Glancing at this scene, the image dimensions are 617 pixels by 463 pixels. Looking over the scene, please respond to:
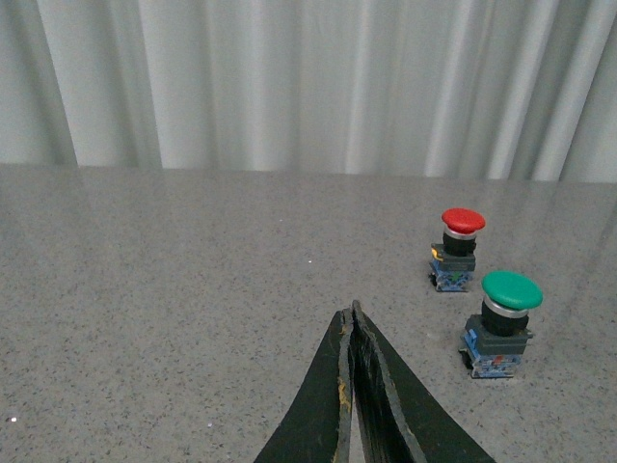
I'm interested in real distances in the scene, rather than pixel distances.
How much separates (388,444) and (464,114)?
65.6 centimetres

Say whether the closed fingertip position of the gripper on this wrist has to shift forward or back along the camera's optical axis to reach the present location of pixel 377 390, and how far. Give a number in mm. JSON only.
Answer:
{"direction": "back", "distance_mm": 30}

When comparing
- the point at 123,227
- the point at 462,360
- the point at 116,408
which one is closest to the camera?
the point at 116,408

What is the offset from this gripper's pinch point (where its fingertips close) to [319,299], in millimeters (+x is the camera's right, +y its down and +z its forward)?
(2, 37, 260)

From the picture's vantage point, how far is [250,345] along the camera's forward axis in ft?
1.004

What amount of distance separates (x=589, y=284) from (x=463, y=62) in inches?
14.65

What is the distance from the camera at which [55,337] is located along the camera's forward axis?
1.016 feet

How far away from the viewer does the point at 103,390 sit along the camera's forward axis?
266 millimetres

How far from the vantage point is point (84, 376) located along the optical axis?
275 millimetres

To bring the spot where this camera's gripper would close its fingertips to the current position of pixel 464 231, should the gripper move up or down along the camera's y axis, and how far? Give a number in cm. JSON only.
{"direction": "up", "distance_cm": 2.6}

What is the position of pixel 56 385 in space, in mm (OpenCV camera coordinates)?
(-177, 104, 268)

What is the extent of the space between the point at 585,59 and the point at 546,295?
423 mm

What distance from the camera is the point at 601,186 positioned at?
65.5 cm

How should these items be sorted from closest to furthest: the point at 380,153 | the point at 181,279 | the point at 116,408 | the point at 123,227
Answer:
the point at 116,408
the point at 181,279
the point at 123,227
the point at 380,153

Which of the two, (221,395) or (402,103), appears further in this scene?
(402,103)

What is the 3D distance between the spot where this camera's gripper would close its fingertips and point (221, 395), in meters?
0.196

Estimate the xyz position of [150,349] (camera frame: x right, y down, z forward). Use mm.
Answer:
(-123, 88, 300)

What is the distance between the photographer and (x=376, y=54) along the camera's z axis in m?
0.589

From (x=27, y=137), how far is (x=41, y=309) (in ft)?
1.515

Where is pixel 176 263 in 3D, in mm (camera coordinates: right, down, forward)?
(-140, 28, 411)

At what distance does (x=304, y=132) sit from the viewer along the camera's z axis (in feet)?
2.136

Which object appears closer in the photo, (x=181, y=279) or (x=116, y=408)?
(x=116, y=408)

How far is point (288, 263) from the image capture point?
1.362 feet

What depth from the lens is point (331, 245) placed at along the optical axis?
0.452 metres

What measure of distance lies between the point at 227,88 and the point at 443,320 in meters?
0.493

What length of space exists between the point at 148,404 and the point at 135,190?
16.42 inches

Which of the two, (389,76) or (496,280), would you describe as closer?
(496,280)
